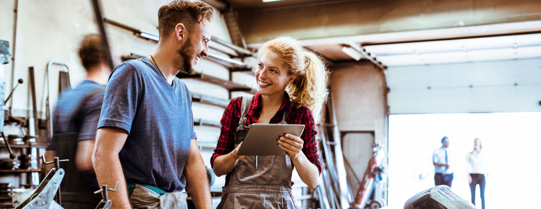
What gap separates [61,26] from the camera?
353 cm

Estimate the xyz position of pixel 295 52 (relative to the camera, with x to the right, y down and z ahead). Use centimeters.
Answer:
(12, -26, 196)

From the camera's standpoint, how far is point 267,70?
1.90m

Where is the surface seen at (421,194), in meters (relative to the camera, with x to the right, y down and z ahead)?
(0.66, 0.40, 1.77)

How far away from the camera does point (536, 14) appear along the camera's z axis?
15.5 ft

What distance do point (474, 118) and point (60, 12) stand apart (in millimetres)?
7961

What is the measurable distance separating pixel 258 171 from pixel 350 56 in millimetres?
7857

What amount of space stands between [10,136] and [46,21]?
3.31 feet

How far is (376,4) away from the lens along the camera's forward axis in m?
5.48

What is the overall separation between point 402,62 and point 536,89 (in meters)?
2.61

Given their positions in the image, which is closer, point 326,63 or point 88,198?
point 88,198

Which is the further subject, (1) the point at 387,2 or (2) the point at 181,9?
(1) the point at 387,2

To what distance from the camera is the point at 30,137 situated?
10.9ft

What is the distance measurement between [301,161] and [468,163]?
23.7ft

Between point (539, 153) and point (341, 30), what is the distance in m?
5.30

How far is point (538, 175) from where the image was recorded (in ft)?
25.9

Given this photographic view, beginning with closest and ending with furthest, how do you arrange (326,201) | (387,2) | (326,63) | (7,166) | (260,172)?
(260,172), (7,166), (387,2), (326,201), (326,63)

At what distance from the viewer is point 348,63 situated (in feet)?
31.8

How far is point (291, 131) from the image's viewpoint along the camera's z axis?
1669 mm

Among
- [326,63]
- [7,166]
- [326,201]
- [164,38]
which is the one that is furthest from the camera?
[326,63]

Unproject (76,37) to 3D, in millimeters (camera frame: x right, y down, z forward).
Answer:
(-1768, -608, 3654)

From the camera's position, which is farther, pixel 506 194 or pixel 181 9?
pixel 506 194

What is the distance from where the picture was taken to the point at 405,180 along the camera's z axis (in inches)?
353
